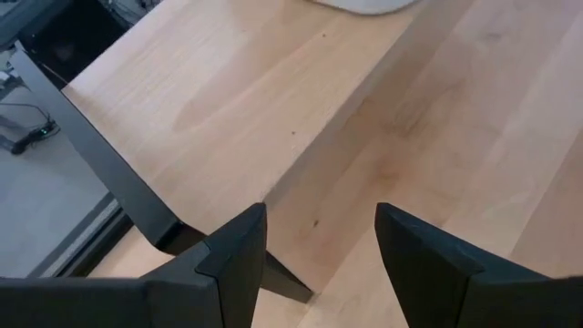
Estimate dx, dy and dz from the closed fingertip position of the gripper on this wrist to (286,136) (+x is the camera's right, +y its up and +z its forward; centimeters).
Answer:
(-1.3, 3.3, 2.6)

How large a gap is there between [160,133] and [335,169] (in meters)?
0.173

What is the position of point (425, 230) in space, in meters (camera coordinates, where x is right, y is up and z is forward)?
(0.036, -0.017, 0.079)

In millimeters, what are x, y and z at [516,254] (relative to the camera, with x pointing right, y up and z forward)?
(163, -65, 214)

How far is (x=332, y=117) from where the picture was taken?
134mm

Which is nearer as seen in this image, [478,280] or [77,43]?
[478,280]

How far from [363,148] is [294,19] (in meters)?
0.153

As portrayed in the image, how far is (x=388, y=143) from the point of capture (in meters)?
0.287

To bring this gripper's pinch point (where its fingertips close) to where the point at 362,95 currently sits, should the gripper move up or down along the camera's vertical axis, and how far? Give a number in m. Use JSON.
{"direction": "up", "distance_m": 0.054}

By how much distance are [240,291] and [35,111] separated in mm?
3062

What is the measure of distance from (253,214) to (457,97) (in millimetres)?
274

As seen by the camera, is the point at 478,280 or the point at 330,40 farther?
the point at 330,40

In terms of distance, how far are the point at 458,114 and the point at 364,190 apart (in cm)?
11.7

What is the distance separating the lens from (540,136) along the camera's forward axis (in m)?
0.248

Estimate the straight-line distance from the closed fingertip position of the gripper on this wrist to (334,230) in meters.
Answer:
0.160

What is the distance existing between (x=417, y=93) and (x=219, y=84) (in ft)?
0.724

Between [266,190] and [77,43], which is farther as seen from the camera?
[77,43]

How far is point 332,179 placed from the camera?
0.287m

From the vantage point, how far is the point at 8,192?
1935 millimetres

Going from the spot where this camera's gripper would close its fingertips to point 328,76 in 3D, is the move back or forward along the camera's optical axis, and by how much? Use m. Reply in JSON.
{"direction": "forward", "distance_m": 0.036}

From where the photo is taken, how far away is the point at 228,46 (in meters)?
0.182

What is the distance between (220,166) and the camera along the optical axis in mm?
139

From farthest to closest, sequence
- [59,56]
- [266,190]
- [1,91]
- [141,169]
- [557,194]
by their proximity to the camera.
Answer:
[1,91], [59,56], [557,194], [141,169], [266,190]

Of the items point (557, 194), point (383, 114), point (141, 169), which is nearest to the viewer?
point (141, 169)

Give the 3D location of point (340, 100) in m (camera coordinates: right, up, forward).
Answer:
(0.022, 0.031, 0.137)

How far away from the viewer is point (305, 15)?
0.572 feet

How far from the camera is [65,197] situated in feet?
5.735
